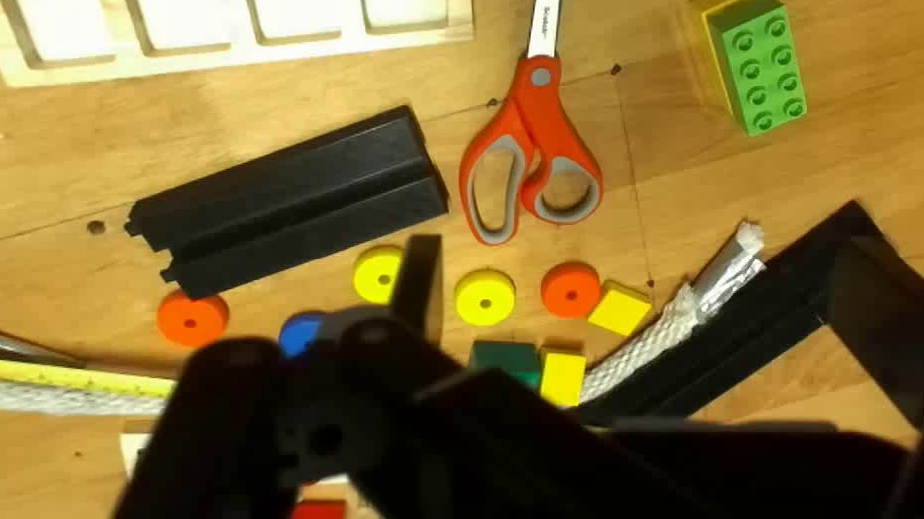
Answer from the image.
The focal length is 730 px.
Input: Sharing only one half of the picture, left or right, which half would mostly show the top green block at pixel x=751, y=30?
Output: right
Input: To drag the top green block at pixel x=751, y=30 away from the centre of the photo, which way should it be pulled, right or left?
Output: right
